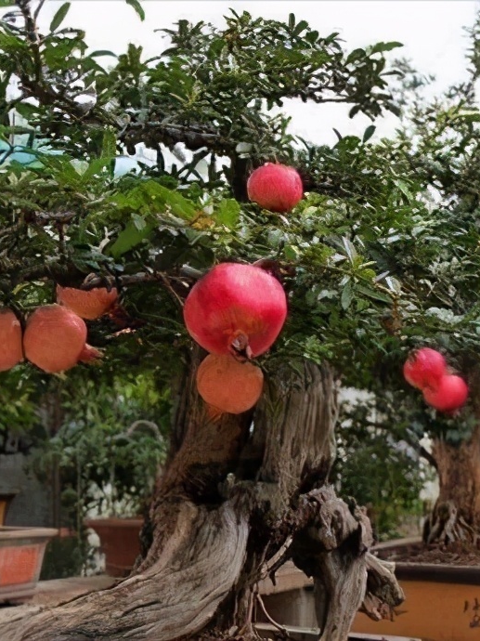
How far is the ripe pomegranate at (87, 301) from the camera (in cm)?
102.0
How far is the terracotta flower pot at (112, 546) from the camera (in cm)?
338.9
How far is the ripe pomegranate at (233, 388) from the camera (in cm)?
98.6
